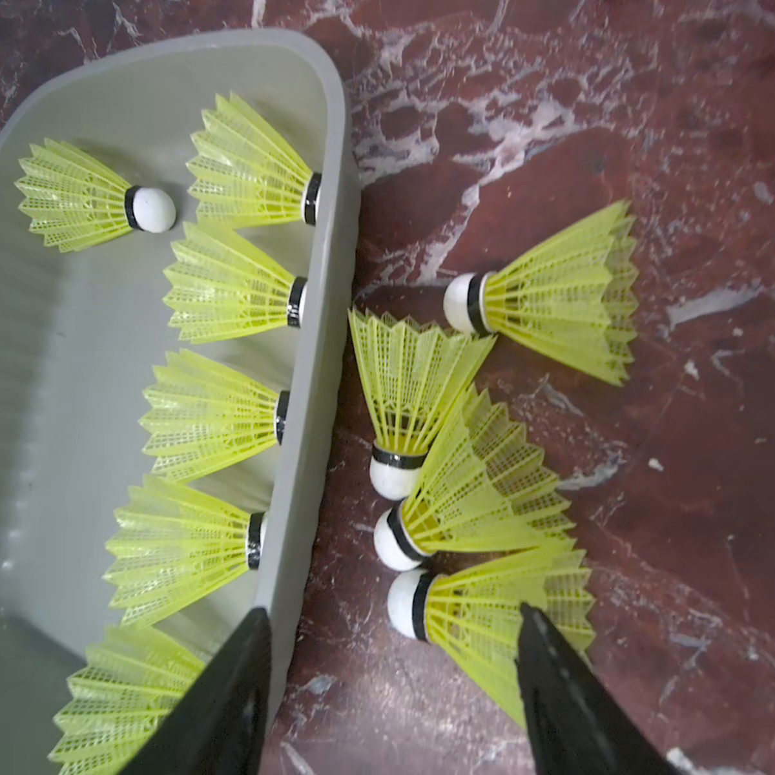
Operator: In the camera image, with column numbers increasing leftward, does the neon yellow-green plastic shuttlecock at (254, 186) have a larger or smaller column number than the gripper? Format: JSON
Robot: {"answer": "larger"}
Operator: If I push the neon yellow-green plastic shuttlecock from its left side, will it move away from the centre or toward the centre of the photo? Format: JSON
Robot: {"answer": "toward the centre"}
